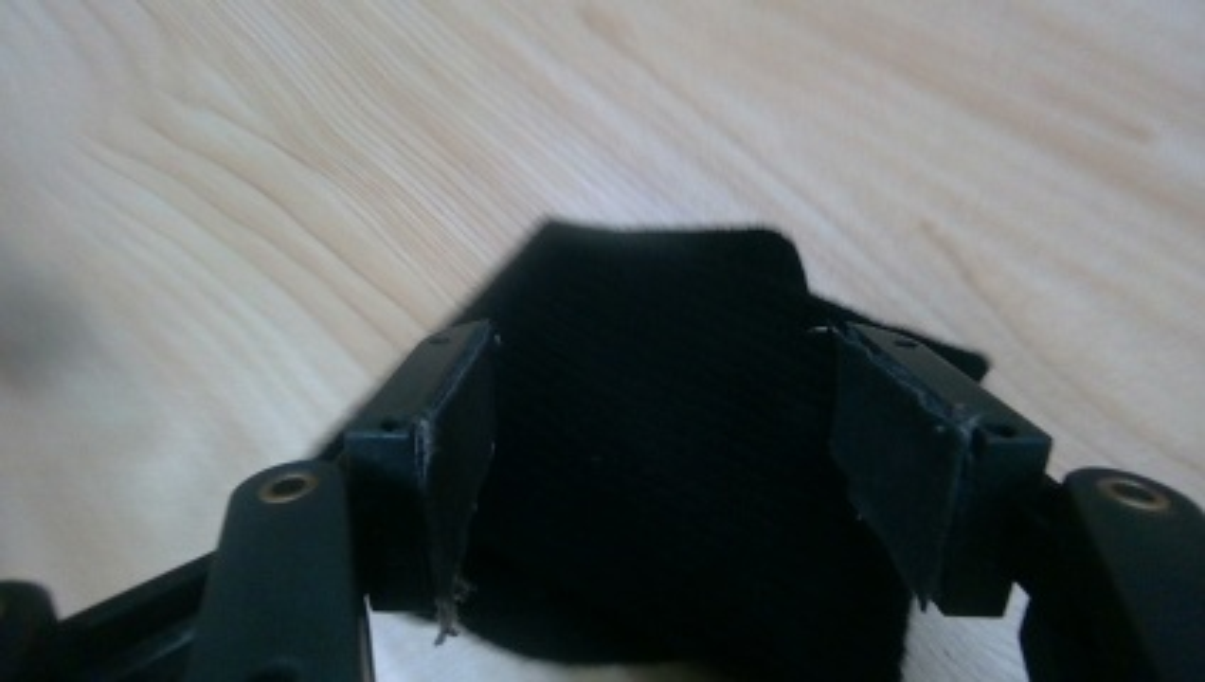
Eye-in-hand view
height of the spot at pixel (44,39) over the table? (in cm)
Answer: Its height is 0.0cm.
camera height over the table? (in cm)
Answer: The camera is at 12.8cm.
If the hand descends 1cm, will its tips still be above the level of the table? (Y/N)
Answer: Y
